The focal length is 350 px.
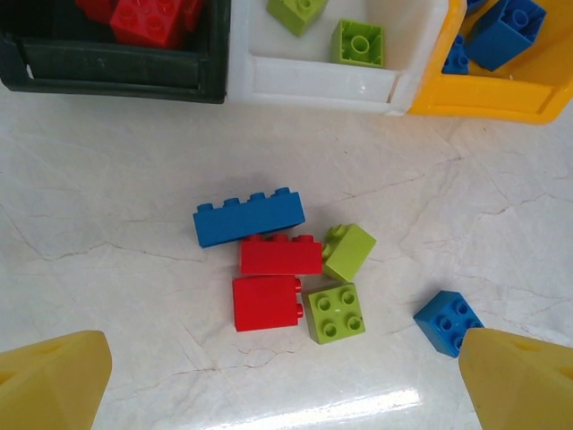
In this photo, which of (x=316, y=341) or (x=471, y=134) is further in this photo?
(x=471, y=134)

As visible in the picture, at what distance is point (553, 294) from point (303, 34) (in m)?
0.279

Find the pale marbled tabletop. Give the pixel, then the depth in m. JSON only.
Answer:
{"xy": [107, 296], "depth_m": 0.212}

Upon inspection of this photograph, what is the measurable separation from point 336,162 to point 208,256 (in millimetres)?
111

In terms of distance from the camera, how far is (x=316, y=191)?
24.7cm

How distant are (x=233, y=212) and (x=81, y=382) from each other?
0.129m

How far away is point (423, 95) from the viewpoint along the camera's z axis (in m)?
0.228

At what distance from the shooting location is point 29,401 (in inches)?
2.57

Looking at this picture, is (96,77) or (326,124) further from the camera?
(326,124)

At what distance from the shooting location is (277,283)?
0.215 metres

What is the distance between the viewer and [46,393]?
0.070m

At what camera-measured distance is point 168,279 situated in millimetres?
220

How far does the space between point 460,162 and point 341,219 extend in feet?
0.362

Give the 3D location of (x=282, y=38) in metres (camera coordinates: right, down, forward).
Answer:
(0.001, -0.129, 0.255)

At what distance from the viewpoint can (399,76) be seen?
220 millimetres

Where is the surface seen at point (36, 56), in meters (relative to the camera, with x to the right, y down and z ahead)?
(-0.129, -0.084, 0.183)

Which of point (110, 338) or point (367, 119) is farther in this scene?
point (367, 119)

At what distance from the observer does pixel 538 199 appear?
0.930ft
